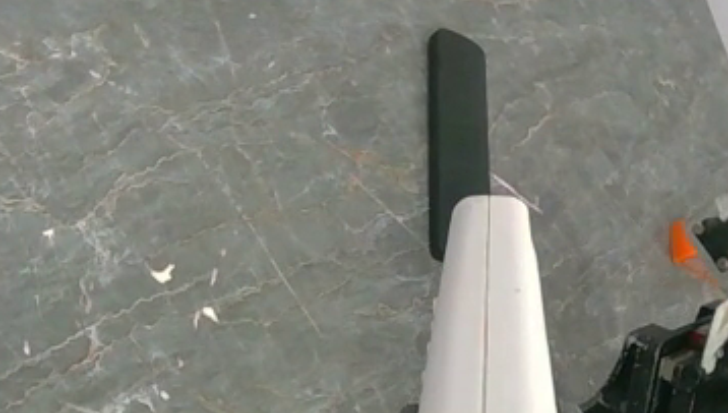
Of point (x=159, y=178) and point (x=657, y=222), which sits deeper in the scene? point (x=657, y=222)
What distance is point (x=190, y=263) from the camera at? 39.3 centimeters
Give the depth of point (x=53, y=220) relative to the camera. 36.7 centimeters
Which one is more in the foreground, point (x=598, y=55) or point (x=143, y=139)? point (x=143, y=139)
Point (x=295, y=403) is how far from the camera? 39.3 centimeters
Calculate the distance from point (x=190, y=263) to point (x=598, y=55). 39.3 centimeters
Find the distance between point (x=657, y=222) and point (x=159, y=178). 37.3 centimeters
